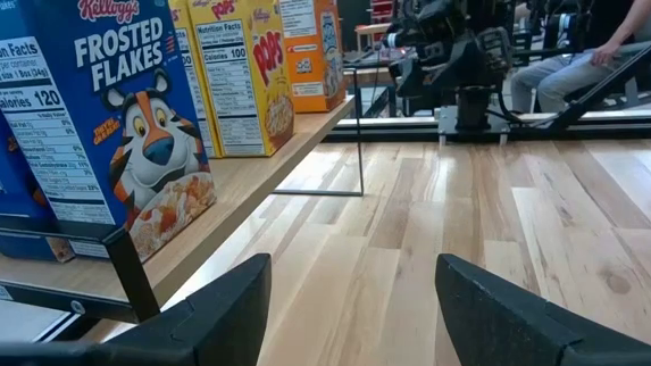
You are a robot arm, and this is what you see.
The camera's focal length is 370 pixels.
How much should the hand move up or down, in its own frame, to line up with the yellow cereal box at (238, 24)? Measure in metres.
0.088 m up
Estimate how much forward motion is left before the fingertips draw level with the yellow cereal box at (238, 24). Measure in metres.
0.182 m
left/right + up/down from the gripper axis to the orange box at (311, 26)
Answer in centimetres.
2.5 cm to the left / 10.1 cm up
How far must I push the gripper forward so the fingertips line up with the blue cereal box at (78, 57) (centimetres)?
5.5 cm
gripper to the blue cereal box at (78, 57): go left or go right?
left
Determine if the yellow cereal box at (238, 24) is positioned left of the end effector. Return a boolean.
true
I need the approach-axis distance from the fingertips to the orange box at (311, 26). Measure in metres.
0.313 m
